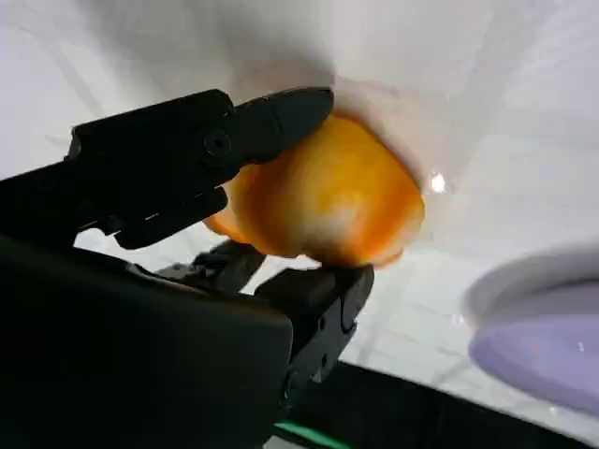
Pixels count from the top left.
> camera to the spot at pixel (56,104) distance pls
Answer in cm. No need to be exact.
19
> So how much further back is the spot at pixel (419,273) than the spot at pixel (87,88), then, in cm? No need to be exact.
6
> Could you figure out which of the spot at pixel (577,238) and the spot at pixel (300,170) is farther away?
spot at pixel (577,238)
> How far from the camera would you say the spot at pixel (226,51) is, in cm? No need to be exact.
13
